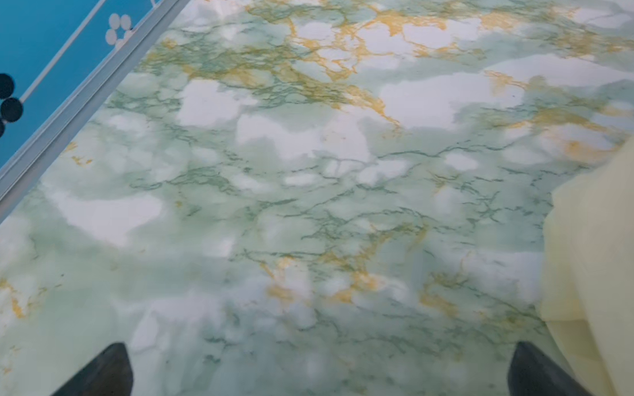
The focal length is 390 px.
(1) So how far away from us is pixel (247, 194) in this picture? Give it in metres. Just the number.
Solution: 0.215
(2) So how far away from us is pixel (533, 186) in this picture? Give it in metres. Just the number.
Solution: 0.208
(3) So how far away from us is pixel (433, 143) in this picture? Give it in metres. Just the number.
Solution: 0.226
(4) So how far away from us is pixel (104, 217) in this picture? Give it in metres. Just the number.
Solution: 0.212
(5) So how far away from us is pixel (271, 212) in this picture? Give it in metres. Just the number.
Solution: 0.208
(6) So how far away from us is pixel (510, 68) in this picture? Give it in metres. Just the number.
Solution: 0.256
